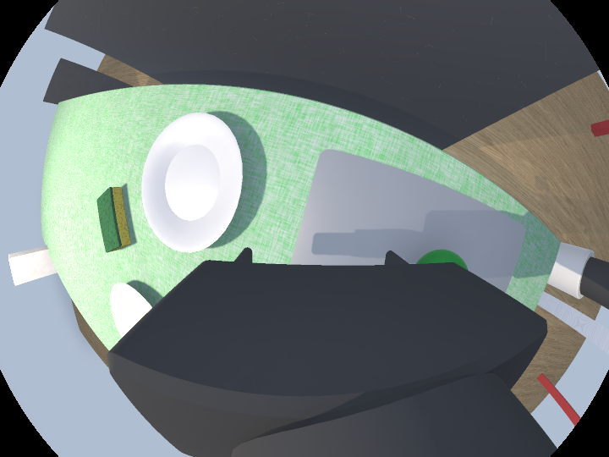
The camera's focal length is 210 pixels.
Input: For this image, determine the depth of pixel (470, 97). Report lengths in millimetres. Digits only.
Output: 355
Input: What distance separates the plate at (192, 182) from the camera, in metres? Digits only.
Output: 0.216
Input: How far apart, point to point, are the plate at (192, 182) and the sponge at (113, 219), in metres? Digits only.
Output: 0.169
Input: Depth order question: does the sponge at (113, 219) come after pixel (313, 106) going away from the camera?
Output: yes
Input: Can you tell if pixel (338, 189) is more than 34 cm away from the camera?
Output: no
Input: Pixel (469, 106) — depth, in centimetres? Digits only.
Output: 39.1
